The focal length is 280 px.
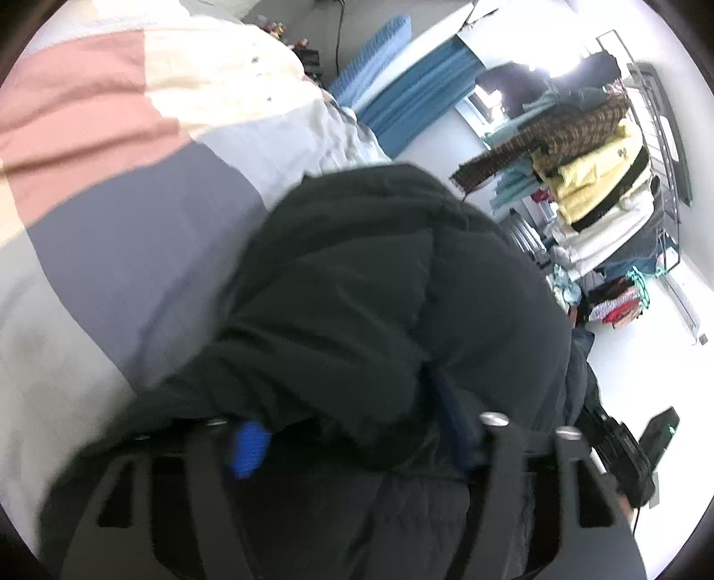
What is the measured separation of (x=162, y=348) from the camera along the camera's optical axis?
0.386ft

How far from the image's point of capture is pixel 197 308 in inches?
5.67

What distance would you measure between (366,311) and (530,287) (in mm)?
106

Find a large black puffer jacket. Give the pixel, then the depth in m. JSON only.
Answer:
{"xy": [379, 276], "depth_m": 0.118}

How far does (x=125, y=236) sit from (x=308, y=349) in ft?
0.443

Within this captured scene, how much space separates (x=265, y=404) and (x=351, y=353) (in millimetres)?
39

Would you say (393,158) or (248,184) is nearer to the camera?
(248,184)

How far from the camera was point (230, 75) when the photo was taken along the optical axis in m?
0.254

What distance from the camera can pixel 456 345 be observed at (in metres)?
0.119

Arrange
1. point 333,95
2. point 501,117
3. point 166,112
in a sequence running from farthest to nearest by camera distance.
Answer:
point 501,117 → point 333,95 → point 166,112

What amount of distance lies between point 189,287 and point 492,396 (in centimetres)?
17.9

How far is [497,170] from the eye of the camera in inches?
41.05

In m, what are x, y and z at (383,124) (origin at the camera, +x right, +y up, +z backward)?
(0.200, 1.127, -1.569)

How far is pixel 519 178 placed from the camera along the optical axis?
4.289 ft

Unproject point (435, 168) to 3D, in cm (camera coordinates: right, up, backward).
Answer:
(60.9, 93.3, -182.4)

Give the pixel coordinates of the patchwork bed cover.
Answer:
(111, 214)

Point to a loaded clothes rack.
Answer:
[598, 169]

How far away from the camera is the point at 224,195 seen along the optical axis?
19.1 cm

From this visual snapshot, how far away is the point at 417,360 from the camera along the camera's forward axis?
0.112 m

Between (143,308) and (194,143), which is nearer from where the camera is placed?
(143,308)
